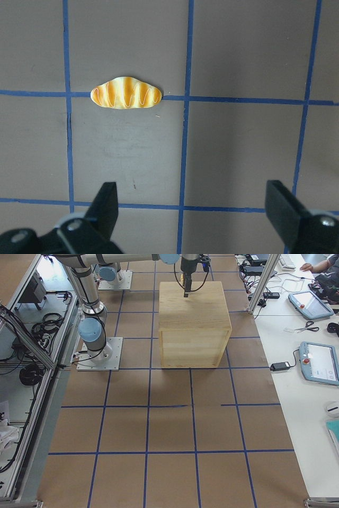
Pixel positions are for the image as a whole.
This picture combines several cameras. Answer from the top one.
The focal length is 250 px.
1. Measure the toy bread roll at (126, 93) for me, longest side.
A) 27.0 cm B) 13.9 cm
B) 13.9 cm
2. Determine whether the toy bread roll at (126, 93) is narrower than 3 cm.
A) No B) Yes
A) No
3. So how far away from us is the toy bread roll at (126, 93) in this picture?
A) 22.8 cm B) 104.1 cm C) 48.8 cm D) 10.7 cm
C) 48.8 cm
